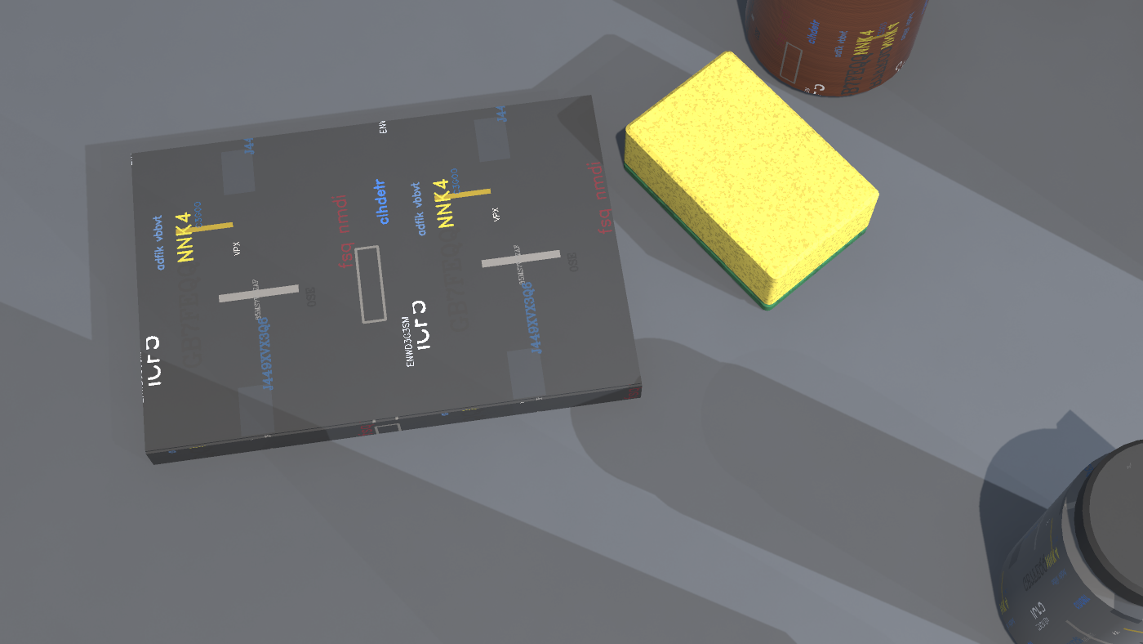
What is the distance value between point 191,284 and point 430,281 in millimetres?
110

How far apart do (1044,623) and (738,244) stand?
0.211 metres

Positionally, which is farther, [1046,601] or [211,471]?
[211,471]

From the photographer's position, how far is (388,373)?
75.0 centimetres

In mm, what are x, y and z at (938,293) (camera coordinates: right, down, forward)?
(173, -13, 783)

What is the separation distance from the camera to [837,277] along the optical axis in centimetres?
78.6

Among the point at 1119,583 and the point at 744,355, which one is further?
the point at 744,355

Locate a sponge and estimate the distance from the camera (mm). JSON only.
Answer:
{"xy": [748, 179], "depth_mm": 763}

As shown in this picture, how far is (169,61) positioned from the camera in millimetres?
833

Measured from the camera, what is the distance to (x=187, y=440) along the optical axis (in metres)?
0.737

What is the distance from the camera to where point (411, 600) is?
28.55 inches

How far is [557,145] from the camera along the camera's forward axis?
0.796 m

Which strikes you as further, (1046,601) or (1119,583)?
(1046,601)

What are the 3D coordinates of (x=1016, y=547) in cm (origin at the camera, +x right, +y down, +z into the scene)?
(19.0, 9.6, 71.0)

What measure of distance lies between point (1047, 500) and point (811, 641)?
12.6 cm

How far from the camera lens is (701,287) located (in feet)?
2.573

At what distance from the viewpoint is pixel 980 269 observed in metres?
0.788

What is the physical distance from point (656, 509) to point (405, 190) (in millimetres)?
192
